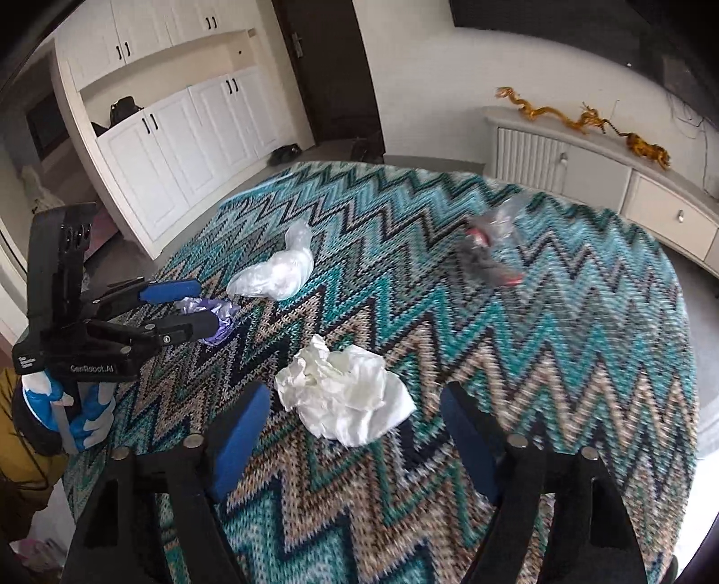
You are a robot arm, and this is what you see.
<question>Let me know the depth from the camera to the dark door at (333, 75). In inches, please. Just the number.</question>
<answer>62.4</answer>
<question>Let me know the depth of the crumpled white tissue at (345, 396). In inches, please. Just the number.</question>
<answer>5.3</answer>
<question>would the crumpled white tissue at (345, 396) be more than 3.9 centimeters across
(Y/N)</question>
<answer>Y</answer>
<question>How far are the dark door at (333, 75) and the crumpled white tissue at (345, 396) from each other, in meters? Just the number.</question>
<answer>2.414</answer>
